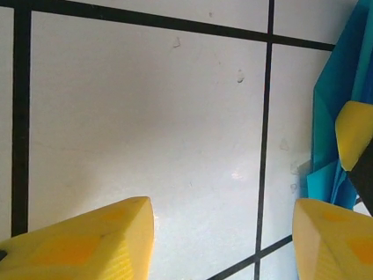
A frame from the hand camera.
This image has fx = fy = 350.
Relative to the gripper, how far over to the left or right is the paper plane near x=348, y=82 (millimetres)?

Around 75mm to the right.

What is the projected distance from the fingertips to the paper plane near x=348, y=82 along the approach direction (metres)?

About 0.115m.

